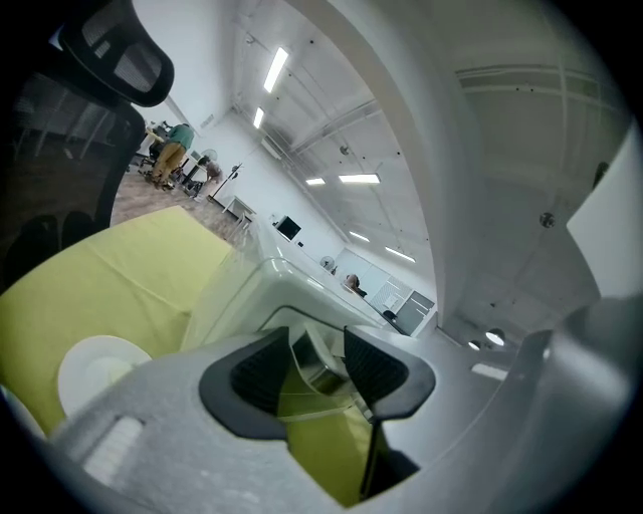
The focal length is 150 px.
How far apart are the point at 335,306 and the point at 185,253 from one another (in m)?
0.555

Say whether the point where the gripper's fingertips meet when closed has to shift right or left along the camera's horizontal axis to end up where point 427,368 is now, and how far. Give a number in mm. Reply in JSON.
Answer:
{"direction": "right", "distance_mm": 37}

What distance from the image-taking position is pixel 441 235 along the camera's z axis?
5.300 feet

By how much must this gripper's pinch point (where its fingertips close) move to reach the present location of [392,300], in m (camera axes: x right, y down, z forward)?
(2.424, 1.522, 4.624)

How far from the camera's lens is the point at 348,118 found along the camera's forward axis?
2.362m

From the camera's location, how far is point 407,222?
378.1 centimetres

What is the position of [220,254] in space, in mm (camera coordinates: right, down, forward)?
(-458, 1, 622)

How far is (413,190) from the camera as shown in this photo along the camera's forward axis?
2.856m

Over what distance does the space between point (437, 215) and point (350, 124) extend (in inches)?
99.00

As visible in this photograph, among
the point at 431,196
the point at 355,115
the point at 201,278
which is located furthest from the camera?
the point at 355,115

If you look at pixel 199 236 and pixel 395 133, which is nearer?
pixel 199 236

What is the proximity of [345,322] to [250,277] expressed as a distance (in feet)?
0.298

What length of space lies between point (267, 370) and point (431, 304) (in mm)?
5436

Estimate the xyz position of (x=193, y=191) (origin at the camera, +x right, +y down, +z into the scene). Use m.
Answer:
(-3.673, -1.830, 3.431)

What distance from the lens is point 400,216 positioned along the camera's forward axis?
12.546 ft

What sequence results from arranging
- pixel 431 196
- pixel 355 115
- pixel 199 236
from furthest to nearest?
pixel 355 115 → pixel 431 196 → pixel 199 236

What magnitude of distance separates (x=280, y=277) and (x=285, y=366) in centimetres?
7.1

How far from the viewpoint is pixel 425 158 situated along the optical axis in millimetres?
925

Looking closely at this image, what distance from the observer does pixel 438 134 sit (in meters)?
0.840

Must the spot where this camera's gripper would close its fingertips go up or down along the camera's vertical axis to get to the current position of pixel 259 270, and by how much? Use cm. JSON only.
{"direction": "up", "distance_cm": 4.1}

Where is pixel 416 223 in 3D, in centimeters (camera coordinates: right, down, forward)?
(252.1, -81.7, 355.7)

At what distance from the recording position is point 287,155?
4638 millimetres

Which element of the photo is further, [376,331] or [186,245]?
[186,245]

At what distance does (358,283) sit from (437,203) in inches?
60.18

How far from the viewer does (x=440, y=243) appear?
1.726 m

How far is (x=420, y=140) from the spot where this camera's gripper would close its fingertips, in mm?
1347

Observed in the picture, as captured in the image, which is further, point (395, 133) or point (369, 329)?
point (395, 133)
